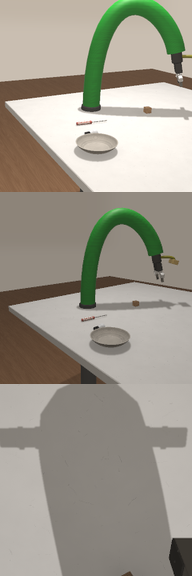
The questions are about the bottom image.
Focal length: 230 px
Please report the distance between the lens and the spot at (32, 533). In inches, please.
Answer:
around 9.8 in
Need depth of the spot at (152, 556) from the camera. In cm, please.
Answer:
around 25.6 cm
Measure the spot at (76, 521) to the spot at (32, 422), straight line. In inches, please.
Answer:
around 4.4 in
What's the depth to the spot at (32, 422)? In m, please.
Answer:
around 0.214 m
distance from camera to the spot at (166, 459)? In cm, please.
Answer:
around 22.3 cm
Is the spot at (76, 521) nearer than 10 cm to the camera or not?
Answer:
no
